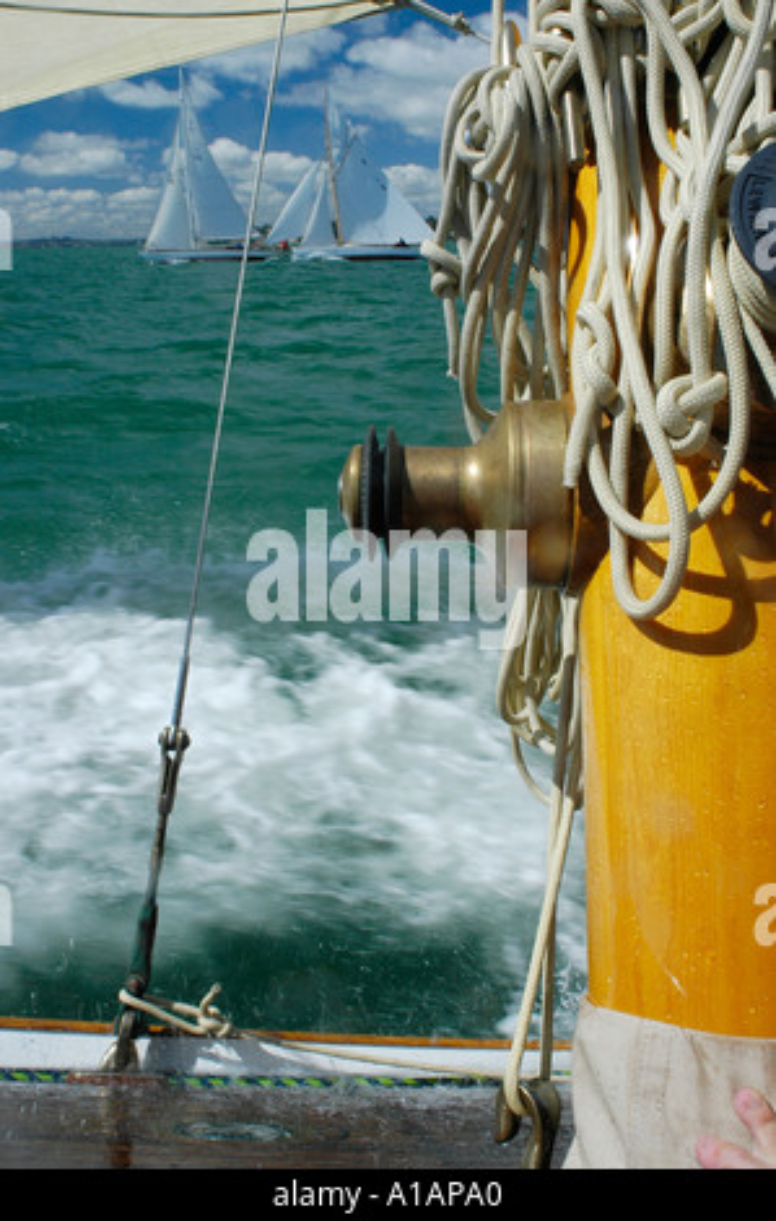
The depth at the knot in rope seen at column 185, row 1011 is 7.1 ft.
From the viewpoint of this photo, the brass fitting seen at column 473, row 487 is 5.6 ft away.
The spot at column 478, row 474 has a depth from the camera of 5.6 ft.
